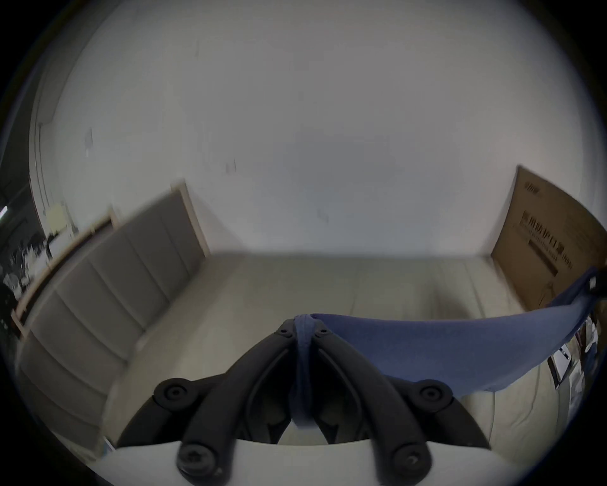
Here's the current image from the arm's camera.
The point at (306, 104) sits 45.4 centimeters from the camera.
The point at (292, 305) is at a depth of 52.6 centimeters.
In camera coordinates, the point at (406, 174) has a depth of 52.3 centimeters.
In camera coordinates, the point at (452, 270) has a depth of 55.8 centimeters.
